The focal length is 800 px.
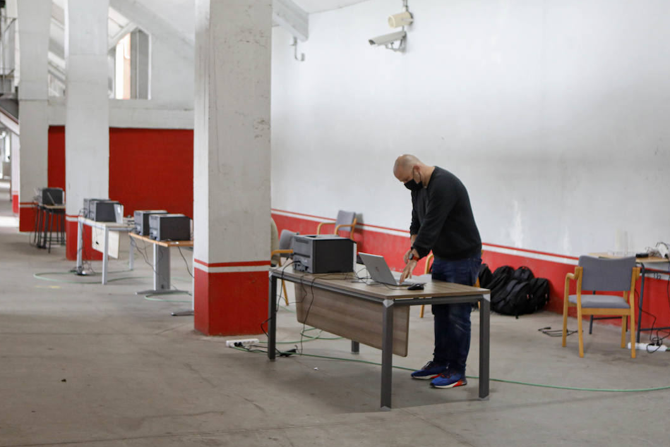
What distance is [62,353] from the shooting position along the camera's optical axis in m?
6.44

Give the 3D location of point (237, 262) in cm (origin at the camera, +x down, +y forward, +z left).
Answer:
(35, 734, 90)

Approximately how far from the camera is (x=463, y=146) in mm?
10129

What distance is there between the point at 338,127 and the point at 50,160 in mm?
8623

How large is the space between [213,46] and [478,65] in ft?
12.9

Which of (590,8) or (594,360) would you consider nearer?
(594,360)

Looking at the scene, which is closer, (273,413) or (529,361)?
(273,413)

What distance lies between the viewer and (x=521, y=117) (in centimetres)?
918

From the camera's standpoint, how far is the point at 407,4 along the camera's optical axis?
11.2 m

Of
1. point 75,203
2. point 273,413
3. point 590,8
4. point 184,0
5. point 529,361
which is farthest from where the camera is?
point 184,0

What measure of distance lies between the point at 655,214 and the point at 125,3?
13712 millimetres

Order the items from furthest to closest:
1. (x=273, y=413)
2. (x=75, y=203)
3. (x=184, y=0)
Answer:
(x=184, y=0) → (x=75, y=203) → (x=273, y=413)

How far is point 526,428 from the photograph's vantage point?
4.79m

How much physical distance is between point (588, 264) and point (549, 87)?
2.67 metres

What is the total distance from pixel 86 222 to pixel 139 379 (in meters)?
5.94

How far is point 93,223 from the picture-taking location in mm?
10741

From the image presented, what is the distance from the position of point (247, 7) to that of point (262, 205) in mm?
1800

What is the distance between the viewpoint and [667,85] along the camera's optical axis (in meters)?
7.41

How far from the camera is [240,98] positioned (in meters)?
7.27

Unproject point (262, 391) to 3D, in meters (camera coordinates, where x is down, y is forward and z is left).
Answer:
(1.15, 5.49, 0.50)

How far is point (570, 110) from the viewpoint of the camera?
851cm

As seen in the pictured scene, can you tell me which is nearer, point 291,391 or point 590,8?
point 291,391

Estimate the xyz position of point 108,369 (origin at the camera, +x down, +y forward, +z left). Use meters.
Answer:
(1.09, 5.96, 1.69)
